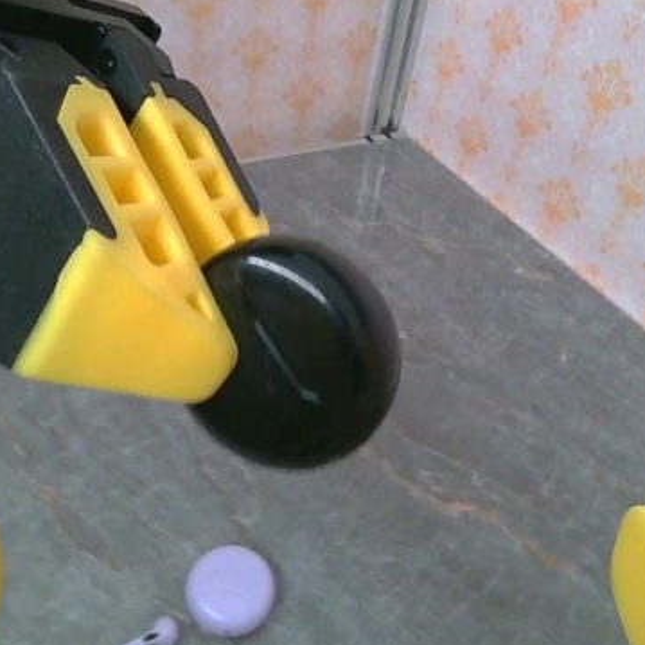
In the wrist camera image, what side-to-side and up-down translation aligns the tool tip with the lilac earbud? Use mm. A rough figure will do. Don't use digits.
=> left eighty-two millimetres, down two hundred sixty-four millimetres
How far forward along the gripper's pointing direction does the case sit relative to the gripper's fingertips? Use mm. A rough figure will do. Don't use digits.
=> forty-seven millimetres
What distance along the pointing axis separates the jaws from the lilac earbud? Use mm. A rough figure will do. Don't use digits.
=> one hundred eighty-one millimetres
